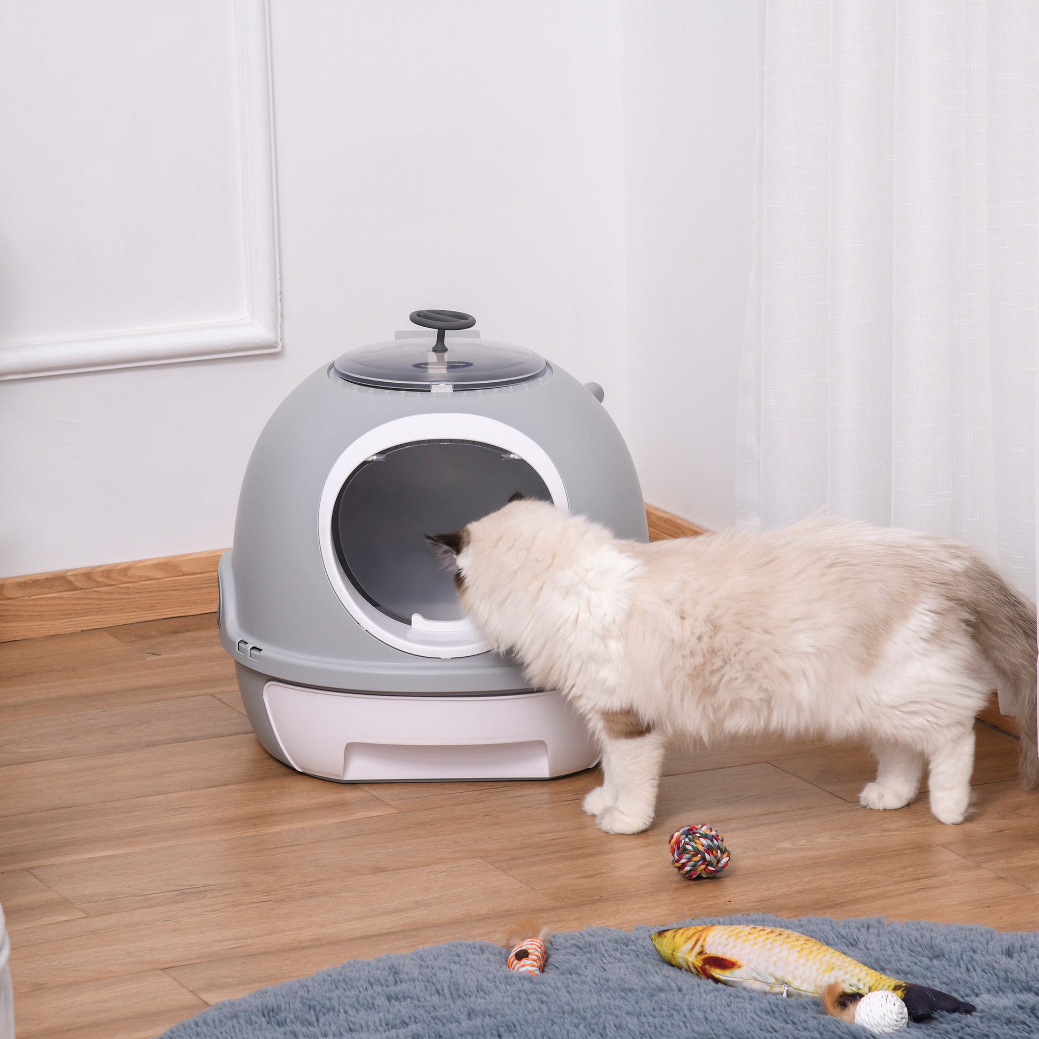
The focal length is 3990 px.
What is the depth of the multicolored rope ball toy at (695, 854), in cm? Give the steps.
Endpoints: (670, 851), (729, 851)
Physical size ≈ 5.5 cm
Size in pixels = 729 - 670 = 59 px
Distance = focal length × physical size / size in pixels = 3990 × 5.5 / 59 = 371.9 cm
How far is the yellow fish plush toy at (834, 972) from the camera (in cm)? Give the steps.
Endpoints: (664, 930), (931, 1017)
Physical size ≈ 24.5 cm
Size in pixels = √((931 - 664)² + (1017 - 930)²) = 281 px
Distance = focal length × physical size / size in pixels = 3990 × 24.5 / 281 = 347.9 cm
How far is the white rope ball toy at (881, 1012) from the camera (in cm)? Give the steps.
Endpoints: (854, 1012), (908, 1012)
Physical size ≈ 4.6 cm
Size in pixels = 908 - 854 = 54 px
Distance = focal length × physical size / size in pixels = 3990 × 4.6 / 54 = 339.9 cm
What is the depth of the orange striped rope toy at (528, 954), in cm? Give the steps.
Endpoints: (507, 959), (545, 959)
Physical size ≈ 3.4 cm
Size in pixels = 545 - 507 = 38 px
Distance = focal length × physical size / size in pixels = 3990 × 3.4 / 38 = 357.0 cm
